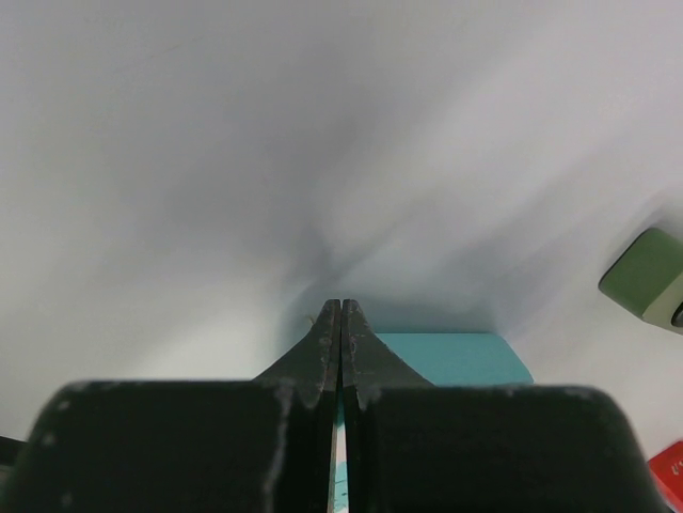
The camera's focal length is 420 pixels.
Depth reading at the point at 98,463?
3.1 centimetres
What's the depth to the point at 269,84?
11.6 centimetres
please estimate depth for the point at 18,357
13.7 centimetres
Compute the depth of the point at 249,311 in camera coordinates.
15.9 centimetres
